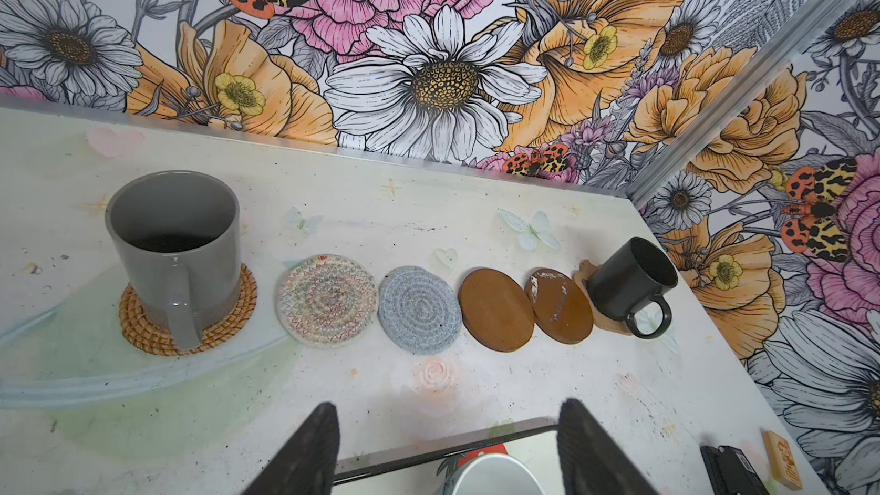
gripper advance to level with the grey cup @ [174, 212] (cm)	22
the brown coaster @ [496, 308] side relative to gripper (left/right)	right
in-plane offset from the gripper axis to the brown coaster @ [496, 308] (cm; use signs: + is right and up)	6, -22
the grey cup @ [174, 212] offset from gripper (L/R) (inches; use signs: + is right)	-9
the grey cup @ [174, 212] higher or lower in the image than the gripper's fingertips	higher
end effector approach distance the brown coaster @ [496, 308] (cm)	31
